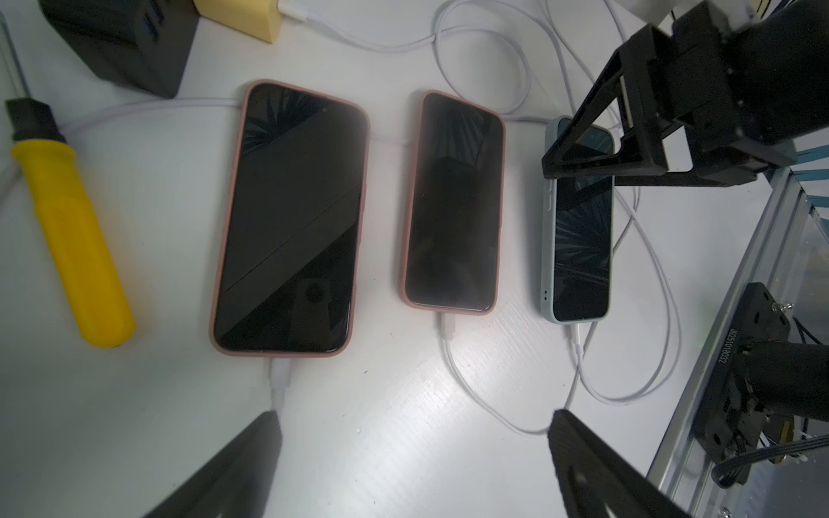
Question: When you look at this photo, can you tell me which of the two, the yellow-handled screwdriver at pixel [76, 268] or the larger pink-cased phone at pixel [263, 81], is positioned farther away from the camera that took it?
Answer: The larger pink-cased phone is the more distant one.

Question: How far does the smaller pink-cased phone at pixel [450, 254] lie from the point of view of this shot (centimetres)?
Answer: Maybe 20.2 centimetres.

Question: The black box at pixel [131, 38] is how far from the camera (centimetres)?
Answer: Roughly 12.7 centimetres from the viewpoint.

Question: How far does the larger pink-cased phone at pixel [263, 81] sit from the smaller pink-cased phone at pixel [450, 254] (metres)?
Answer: That's roughly 0.152 metres.

